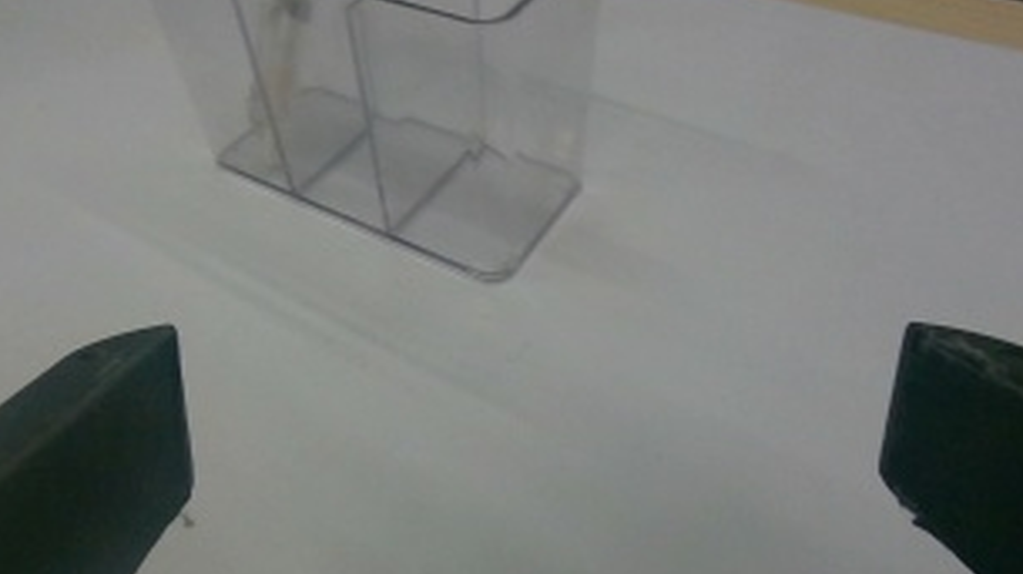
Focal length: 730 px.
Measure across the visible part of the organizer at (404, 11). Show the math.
Physical size ~ 12.9 cm
Opposite edges: (192, 90), (588, 90)
Size in the image = 588 - 192 = 396 px
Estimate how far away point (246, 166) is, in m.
0.260
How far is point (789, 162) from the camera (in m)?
0.255
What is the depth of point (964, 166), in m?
0.249
